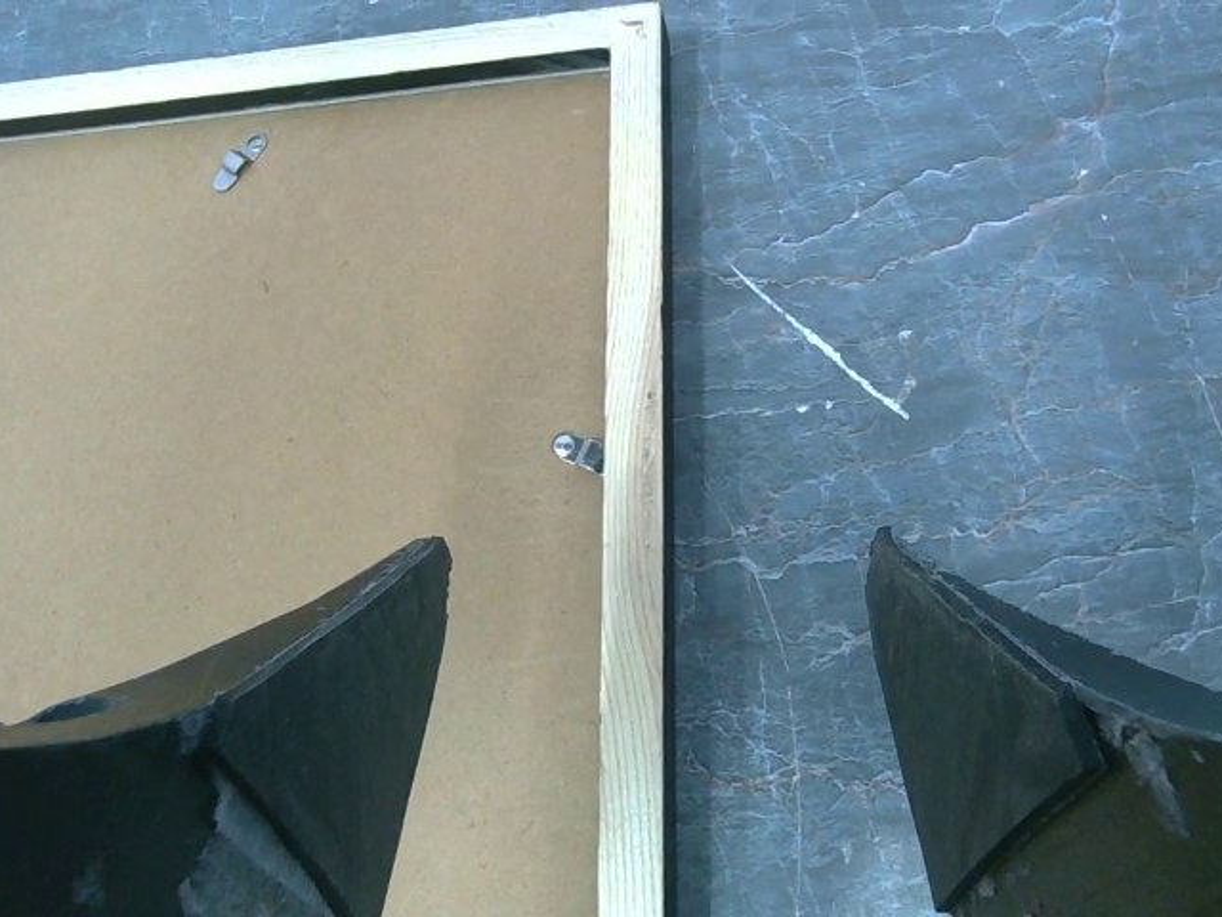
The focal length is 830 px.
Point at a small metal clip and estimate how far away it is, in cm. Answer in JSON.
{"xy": [237, 157], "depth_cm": 27.0}
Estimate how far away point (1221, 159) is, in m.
0.23
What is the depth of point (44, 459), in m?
0.26
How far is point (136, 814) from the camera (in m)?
0.06
